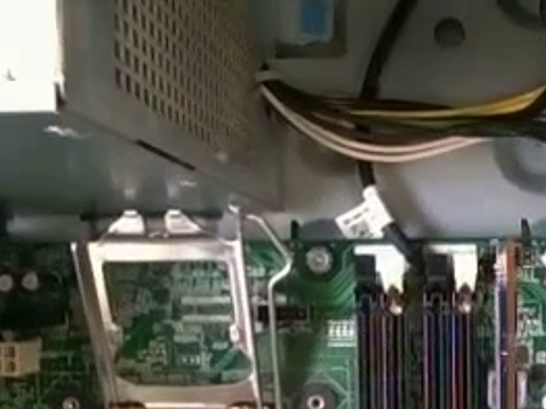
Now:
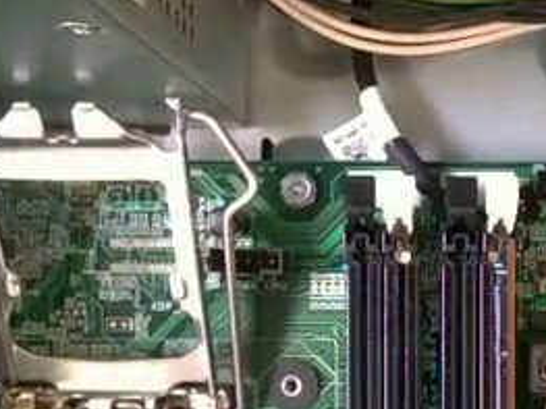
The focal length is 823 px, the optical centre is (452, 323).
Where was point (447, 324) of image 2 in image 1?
[428, 357]
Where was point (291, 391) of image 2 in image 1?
[316, 407]
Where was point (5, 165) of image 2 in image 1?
[115, 251]
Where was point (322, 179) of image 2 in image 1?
[336, 252]
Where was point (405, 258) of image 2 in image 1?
[398, 310]
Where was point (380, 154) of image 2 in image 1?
[378, 233]
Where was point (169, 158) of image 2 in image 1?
[230, 246]
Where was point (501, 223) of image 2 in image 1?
[465, 285]
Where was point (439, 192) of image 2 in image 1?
[421, 261]
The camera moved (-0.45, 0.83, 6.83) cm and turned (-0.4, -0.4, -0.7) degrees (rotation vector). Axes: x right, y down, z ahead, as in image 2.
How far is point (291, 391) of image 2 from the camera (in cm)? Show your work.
In image 1: (316, 407)
Lens distortion: small
Corrected for the turn = (316, 407) rotated by (0.4, 0.4, 0.7) degrees = (321, 399)
Parallax in x = 321 - 291 = 30 px
Pixels from centre = 321 - 452 = -131 px
Depth = (focal length · move right - pixels from centre · move ahead) / parallax = (823 · (-0.45) - (-131) · 6.83) / 30 = (-370.35 - (-894.73)) / 30 = 524.38 / 30 = 17.5 cm
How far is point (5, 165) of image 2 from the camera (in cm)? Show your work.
In image 1: (115, 251)
Lens distortion: small
Corrected for the turn = (115, 251) rotated by (0.4, 0.4, 0.7) degrees = (122, 241)
Parallax in x = 122 - 5 = 117 px
Pixels from centre = 122 - 452 = -330 px
Depth = (focal length · move right - pixels from centre · move ahead) / parallax = (823 · (-0.45) - (-330) · 6.83) / 117 = (-370.35 - (-2253.9)) / 117 = 1883.55 / 117 = 16.1 cm
